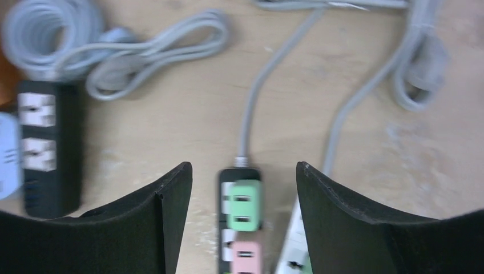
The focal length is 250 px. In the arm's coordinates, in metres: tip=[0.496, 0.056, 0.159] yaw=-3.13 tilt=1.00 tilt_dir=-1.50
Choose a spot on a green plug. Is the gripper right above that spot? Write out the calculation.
Green plug: pixel (244, 194)
Spot straight below the gripper: (255, 166)
Offset right in the picture ≈ -0.007 m
Offset up in the picture ≈ -0.025 m
Picture right, in the arm's axes = (cos(yaw), sin(yaw)) = (cos(-3.13), sin(-3.13)) = (-1.000, -0.012)
Picture up, in the arm's axes = (-sin(yaw), cos(yaw)) = (0.012, -1.000)
Move = offset right × picture right + offset up × picture up = -0.007 × (-1.000, -0.012) + (-0.025) × (0.012, -1.000) = (0.007, 0.025) m
Goal = tip + move = (0.496, 0.056) + (0.007, 0.025) = (0.503, 0.081) m
Length of the move = √(0.007² + 0.025²) = 0.026 m
Lined up (within 0.02 m)? 0.026 ≥ 0.02, so no
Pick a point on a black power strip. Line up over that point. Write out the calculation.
Black power strip: pixel (51, 115)
Spot straight below the gripper: (255, 166)
Offset right in the picture ≈ -0.217 m
Offset up in the picture ≈ 0.056 m
Picture right, in the arm's axes = (cos(yaw), sin(yaw)) = (cos(-3.13), sin(-3.13)) = (-1.000, -0.012)
Picture up, in the arm's axes = (-sin(yaw), cos(yaw)) = (0.012, -1.000)
Move = offset right × picture right + offset up × picture up = -0.217 × (-1.000, -0.012) + 0.056 × (0.012, -1.000) = (0.218, -0.053) m
Goal = tip + move = (0.496, 0.056) + (0.218, -0.053) = (0.714, 0.003) m
Length of the move = √(0.218² + (-0.053)²) = 0.224 m
Lined up before the move (within 0.02 m)? 0.224 ≥ 0.02, so no
